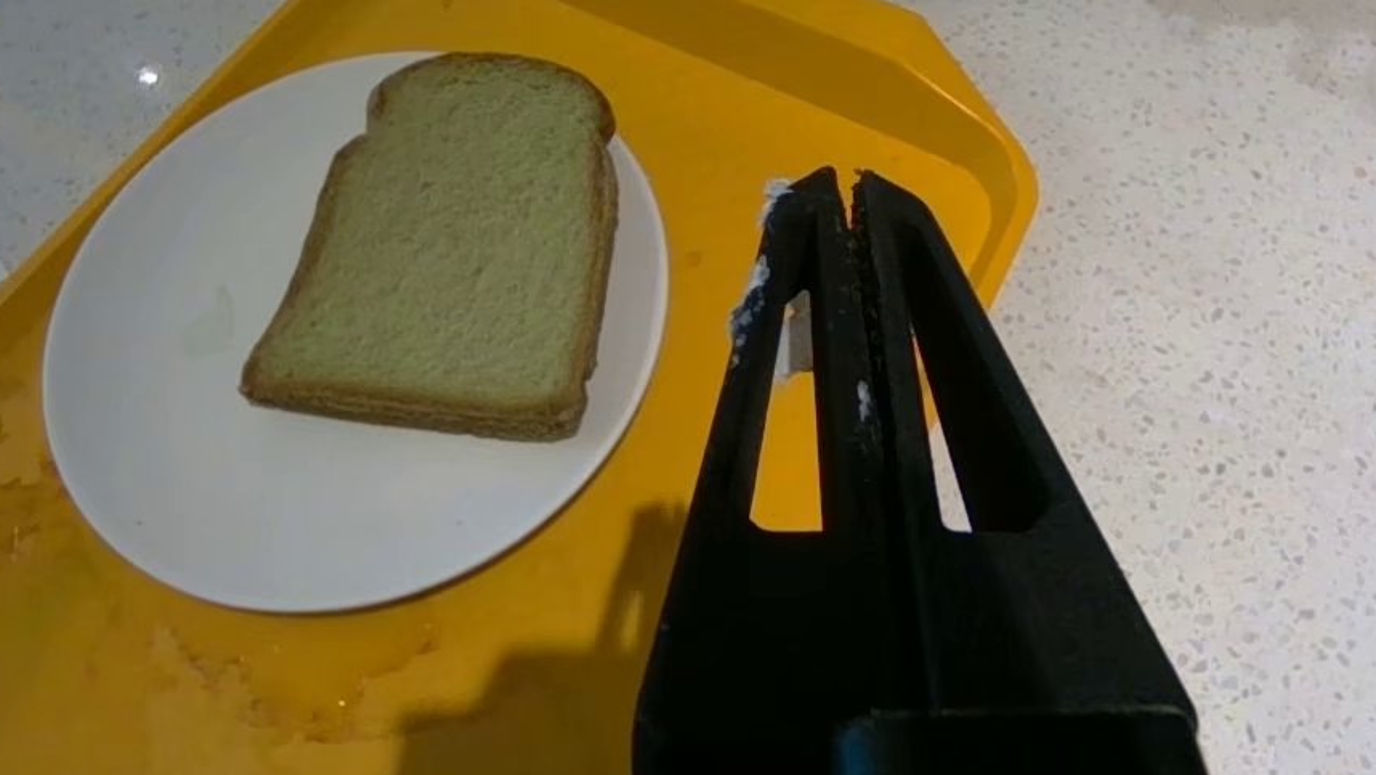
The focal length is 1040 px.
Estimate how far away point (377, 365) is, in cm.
32.9
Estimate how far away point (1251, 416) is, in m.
0.343
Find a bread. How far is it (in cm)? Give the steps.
Position in the image: (432, 334)
Edges: (313, 220), (608, 264)
Apparent size = sqrt((608 - 313)^2 + (264 - 220)^2) = 298 px
Physical size ≈ 10.4 cm
Distance = focal length * physical size / apparent size = 1040 * 10.4 / 298 = 36.3 cm
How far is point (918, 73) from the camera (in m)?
0.383
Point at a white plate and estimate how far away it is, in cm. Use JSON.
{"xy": [281, 511], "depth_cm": 31.9}
